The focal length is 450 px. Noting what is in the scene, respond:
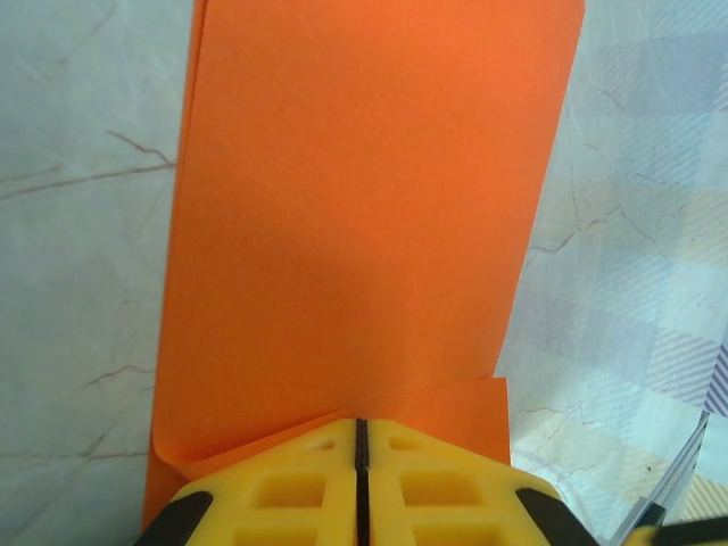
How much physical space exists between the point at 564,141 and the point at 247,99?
10.2 cm

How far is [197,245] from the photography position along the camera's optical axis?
0.062 metres

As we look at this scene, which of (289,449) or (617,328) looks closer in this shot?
(289,449)

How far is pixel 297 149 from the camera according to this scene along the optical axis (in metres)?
0.070

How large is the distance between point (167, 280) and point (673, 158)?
0.768ft

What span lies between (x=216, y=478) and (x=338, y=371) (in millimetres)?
29

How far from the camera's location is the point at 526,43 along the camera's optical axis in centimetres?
10.5

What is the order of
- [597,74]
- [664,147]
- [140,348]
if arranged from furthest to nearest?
[664,147]
[597,74]
[140,348]

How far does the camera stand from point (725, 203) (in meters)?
0.316

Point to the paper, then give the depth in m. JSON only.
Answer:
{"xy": [364, 216], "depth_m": 0.082}

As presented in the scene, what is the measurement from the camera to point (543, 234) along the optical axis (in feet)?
0.436

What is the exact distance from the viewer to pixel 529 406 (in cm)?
15.6

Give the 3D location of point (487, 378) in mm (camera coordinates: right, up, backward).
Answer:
(37, -30, -127)

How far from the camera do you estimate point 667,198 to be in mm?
214

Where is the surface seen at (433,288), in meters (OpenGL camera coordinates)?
(0.017, -0.003, -0.101)

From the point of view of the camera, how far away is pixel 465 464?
0.069 metres

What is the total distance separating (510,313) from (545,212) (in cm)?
3.2

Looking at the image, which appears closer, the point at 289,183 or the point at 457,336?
the point at 289,183
